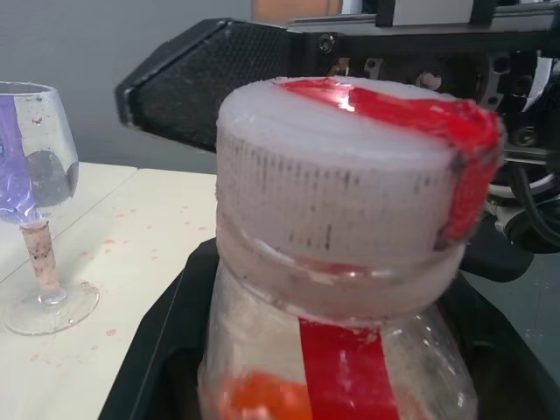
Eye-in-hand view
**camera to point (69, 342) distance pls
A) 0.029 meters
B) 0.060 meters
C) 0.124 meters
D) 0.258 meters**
D)

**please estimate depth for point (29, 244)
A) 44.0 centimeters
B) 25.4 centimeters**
B)

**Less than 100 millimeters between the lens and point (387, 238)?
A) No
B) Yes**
B)

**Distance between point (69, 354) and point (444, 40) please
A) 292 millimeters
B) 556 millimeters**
A)

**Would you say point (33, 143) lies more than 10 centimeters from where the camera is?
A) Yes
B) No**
A)

